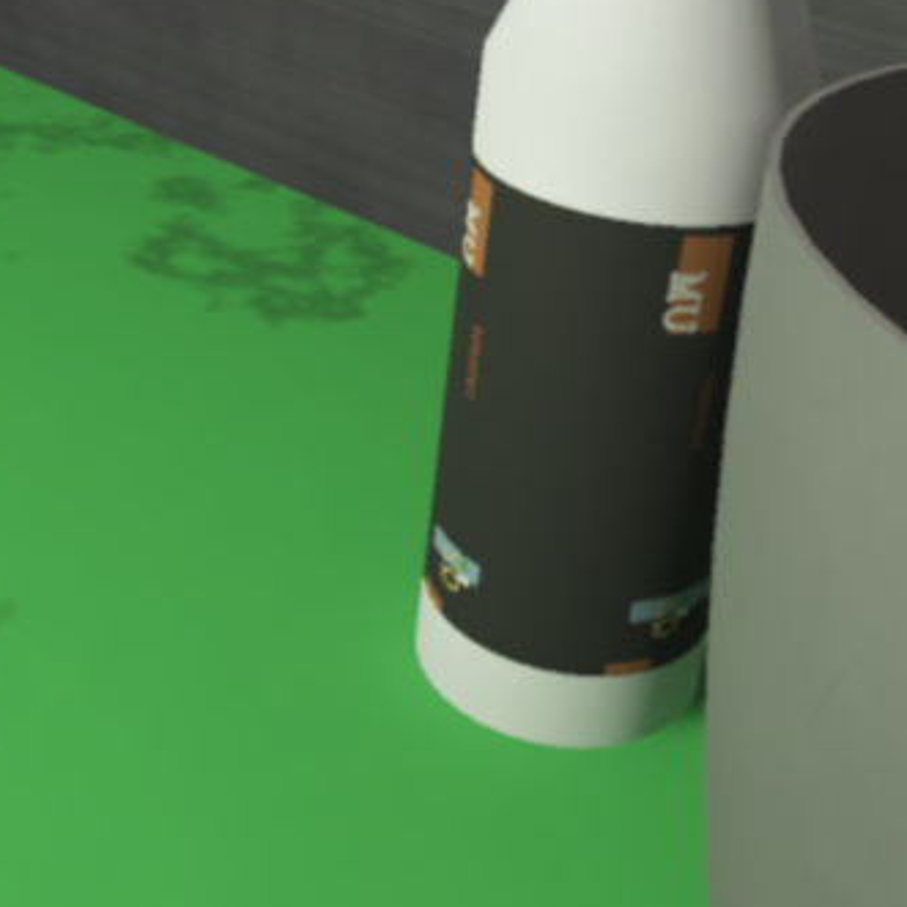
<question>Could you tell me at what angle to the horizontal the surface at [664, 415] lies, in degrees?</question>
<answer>90 deg</answer>
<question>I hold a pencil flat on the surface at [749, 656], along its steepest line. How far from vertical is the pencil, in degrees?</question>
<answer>5 deg</answer>
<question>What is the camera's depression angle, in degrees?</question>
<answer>30 deg</answer>
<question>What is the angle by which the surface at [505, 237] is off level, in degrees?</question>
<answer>90 deg</answer>
